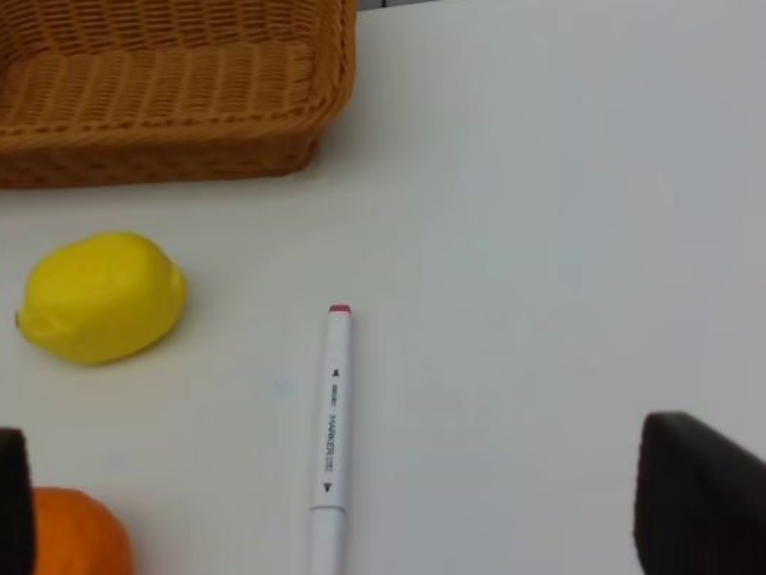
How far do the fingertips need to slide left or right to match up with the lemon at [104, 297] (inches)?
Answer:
left 4 in
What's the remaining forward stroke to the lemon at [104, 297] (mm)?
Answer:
294 mm
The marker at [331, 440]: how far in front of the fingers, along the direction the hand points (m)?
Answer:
0.25 m
